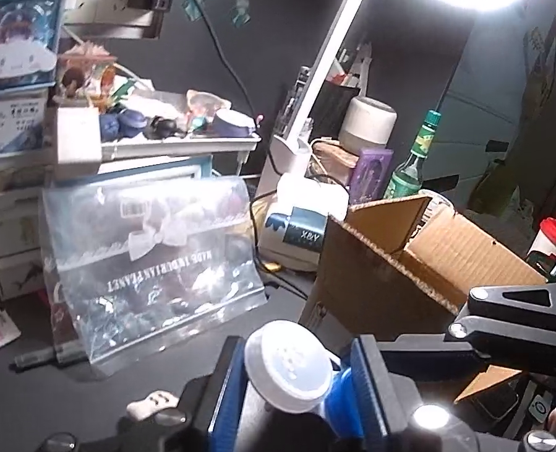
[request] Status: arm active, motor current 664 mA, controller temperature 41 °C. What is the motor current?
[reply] 664 mA
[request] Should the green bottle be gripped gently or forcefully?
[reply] Gently
[request] Is the spot at pixel (x=40, y=44) at less than 49 cm from the camera? (yes/no)
[reply] yes
[request] Nearer to camera: the spot at pixel (x=466, y=248), or the spot at pixel (x=484, y=191)? Reply in plain English.
[reply] In the comparison between the spot at pixel (x=466, y=248) and the spot at pixel (x=484, y=191), the closer to the camera is the spot at pixel (x=466, y=248).
[request] Which is closer to where the photo was taken from, the spot at pixel (x=551, y=220) or the black desk at (x=11, y=435)? Reply in plain English.
[reply] Of the spot at pixel (x=551, y=220) and the black desk at (x=11, y=435), the one in front from the camera's view is the black desk at (x=11, y=435).
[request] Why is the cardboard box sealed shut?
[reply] It isn't; its top is open.
[request] Quick one: depth of the spot at pixel (x=420, y=242), in cm? Reply in plain English.
[reply] The spot at pixel (x=420, y=242) appears at a camera distance of 39.9 cm.
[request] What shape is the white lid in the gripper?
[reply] Round, like a disc
